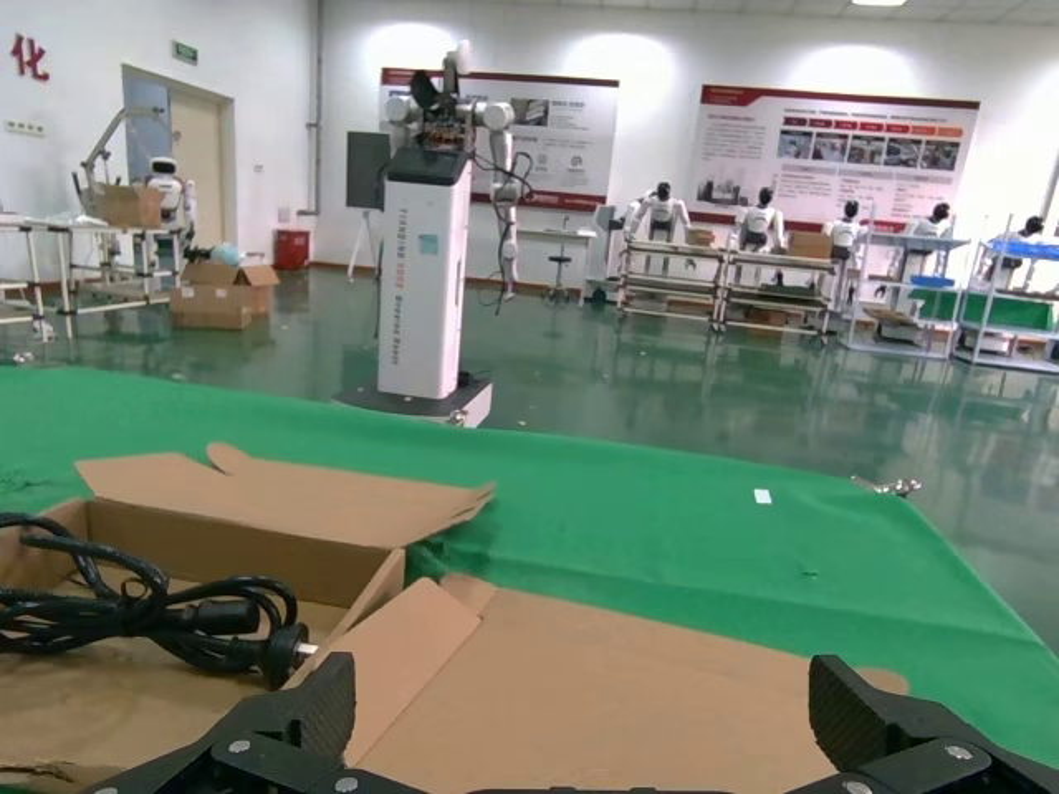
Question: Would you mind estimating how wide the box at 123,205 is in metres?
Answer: 0.29

